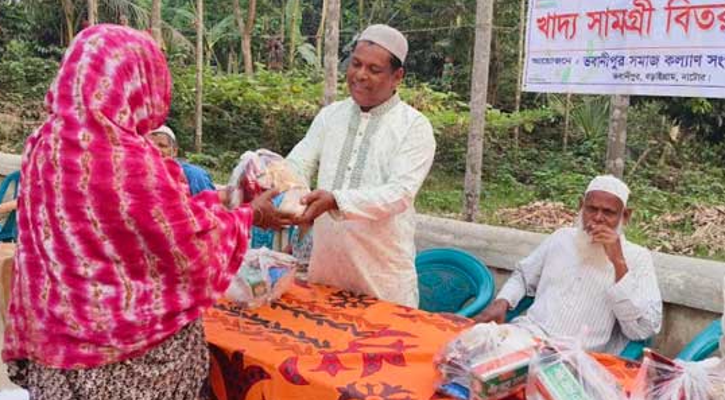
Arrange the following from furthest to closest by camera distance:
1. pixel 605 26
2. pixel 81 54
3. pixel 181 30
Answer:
pixel 181 30, pixel 605 26, pixel 81 54

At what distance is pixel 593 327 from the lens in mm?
2634

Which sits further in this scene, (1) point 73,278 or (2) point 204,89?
(2) point 204,89

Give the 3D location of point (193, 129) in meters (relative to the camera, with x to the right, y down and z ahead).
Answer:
(-3.04, -1.27, 11.92)

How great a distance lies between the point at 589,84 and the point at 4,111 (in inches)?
468

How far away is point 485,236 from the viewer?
11.8 ft

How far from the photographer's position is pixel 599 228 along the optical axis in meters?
2.58

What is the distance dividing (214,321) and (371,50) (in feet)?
3.67

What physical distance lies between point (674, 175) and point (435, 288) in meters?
6.59

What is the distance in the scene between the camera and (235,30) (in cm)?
1695

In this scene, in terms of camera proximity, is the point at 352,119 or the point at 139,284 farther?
the point at 352,119

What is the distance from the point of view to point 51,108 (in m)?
1.50

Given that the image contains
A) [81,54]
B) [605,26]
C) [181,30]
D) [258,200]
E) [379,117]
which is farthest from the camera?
[181,30]

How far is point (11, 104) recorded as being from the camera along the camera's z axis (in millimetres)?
12490

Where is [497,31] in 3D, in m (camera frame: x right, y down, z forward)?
(2.31, -2.88, 11.10)

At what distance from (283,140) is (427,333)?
32.1 ft

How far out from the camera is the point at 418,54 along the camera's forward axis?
1288 cm

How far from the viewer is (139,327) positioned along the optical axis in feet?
5.14

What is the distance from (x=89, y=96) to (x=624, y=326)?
6.89 ft

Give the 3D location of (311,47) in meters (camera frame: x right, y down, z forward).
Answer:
(-1.26, -3.80, 16.34)

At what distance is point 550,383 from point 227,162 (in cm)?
988

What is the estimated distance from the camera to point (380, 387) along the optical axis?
1699 millimetres

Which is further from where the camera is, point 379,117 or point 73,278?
point 379,117
